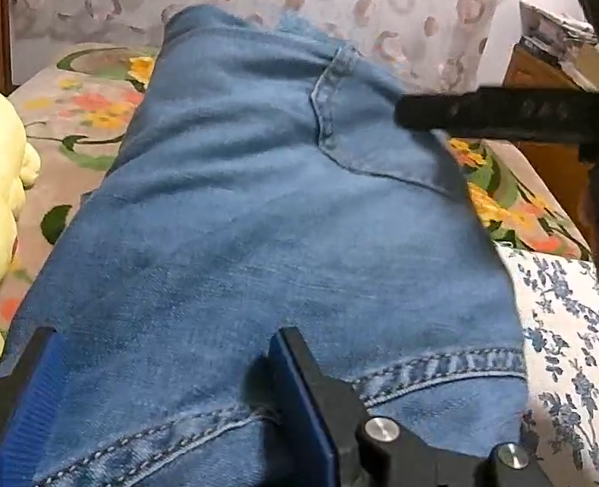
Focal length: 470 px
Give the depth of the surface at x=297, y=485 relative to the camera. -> 94 millimetres.
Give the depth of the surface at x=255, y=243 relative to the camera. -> 140 millimetres.
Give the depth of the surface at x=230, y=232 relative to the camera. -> 140 millimetres.
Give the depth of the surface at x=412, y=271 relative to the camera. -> 151 millimetres.
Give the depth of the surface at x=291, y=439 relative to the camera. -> 95 millimetres.
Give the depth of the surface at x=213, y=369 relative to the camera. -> 110 millimetres.
